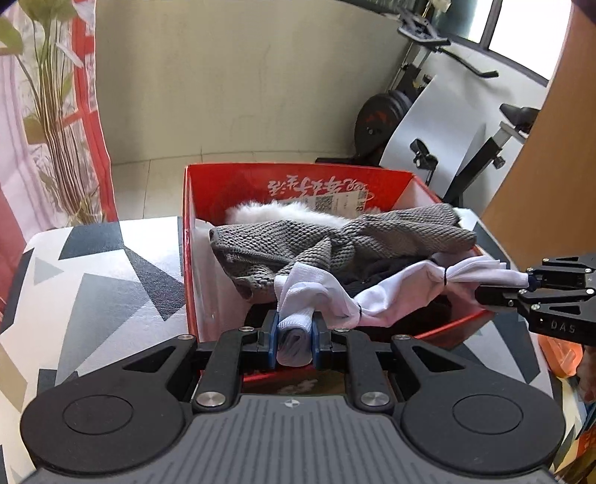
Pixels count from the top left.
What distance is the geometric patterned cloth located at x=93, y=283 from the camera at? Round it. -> About 29 centimetres.
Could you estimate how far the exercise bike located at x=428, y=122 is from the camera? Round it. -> About 106 centimetres.
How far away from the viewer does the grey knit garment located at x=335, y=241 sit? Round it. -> About 27 centimetres.
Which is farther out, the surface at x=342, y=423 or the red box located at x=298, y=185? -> The red box located at x=298, y=185.
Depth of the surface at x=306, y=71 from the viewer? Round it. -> About 130 centimetres.
